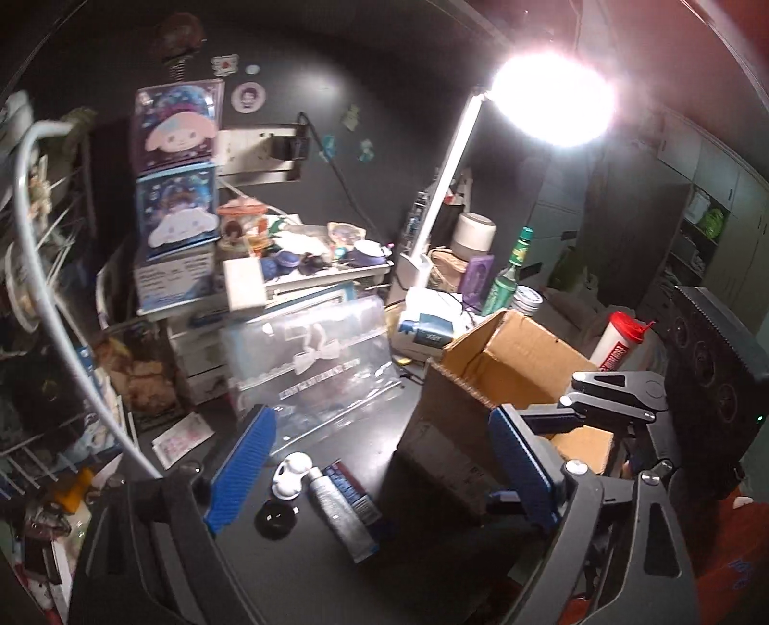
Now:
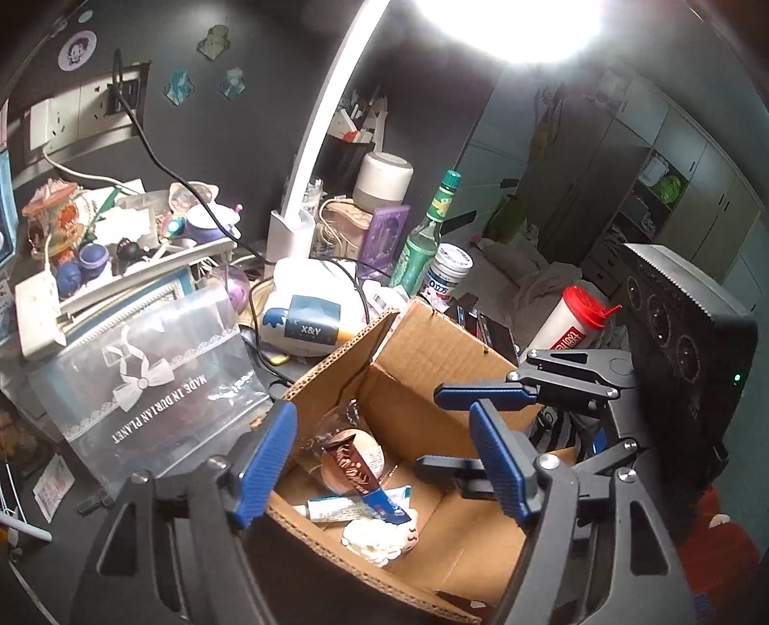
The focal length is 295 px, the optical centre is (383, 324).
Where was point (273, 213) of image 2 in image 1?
[401, 254]
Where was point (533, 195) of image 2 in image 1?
[591, 245]
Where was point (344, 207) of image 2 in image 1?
[445, 255]
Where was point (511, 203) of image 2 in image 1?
[571, 254]
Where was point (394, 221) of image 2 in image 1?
[483, 267]
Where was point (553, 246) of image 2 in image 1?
[612, 295]
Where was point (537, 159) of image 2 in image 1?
[592, 209]
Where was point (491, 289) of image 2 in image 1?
[558, 327]
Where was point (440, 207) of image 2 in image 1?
[519, 254]
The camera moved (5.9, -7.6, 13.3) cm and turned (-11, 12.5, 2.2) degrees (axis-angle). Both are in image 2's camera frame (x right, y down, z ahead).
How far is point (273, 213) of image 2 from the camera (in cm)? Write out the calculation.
Same point in image 1: (401, 254)
Lens distortion: too large to triangulate
Depth by eye ≈ 33.6 cm
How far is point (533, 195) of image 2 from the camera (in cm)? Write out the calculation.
Same point in image 1: (591, 245)
Lens distortion: too large to triangulate
Depth by eye ≈ 208.9 cm
